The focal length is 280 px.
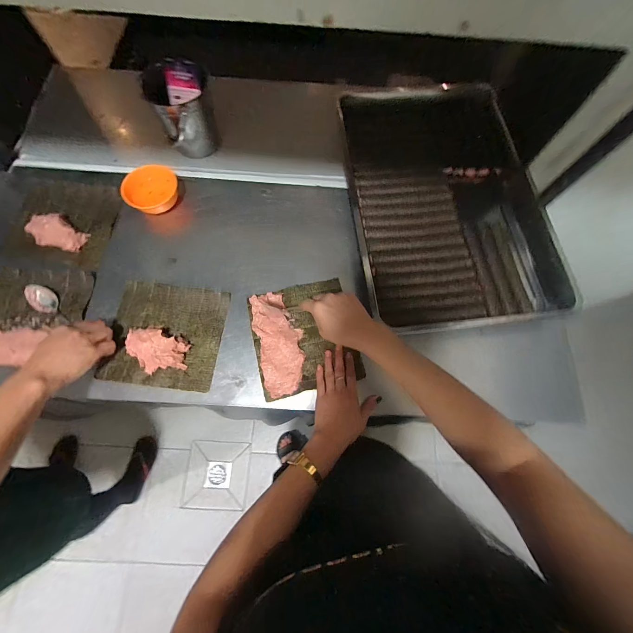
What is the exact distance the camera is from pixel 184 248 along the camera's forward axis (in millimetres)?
587

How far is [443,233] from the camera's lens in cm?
58.3

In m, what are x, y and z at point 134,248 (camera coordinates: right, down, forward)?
(-0.366, -0.135, 0.572)

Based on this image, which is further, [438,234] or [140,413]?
[140,413]

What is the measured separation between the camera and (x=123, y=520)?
3.627 ft

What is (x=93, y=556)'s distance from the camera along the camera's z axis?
105.2cm

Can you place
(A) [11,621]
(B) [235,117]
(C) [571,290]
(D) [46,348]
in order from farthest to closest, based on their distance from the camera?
(A) [11,621]
(B) [235,117]
(C) [571,290]
(D) [46,348]

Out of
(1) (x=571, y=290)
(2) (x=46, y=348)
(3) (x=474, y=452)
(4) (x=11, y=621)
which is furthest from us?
(4) (x=11, y=621)

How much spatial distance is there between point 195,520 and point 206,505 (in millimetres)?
62

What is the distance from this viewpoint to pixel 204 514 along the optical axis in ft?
3.728

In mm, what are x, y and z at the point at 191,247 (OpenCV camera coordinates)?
(-258, -143, 590)

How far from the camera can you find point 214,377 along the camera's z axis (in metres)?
0.505

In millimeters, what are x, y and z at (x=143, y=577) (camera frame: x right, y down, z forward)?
(-646, 972, 1062)

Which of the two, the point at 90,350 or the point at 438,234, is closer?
the point at 90,350

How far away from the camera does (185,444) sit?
121.5 centimetres

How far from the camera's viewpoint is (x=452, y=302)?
0.537 meters

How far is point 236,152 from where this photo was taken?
2.518ft

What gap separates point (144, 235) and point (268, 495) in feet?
1.762

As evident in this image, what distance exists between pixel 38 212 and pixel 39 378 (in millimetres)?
396

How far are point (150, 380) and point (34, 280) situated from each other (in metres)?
0.307

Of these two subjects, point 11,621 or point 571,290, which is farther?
point 11,621

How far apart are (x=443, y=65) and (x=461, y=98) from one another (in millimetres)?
77

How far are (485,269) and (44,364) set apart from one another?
75.6 cm
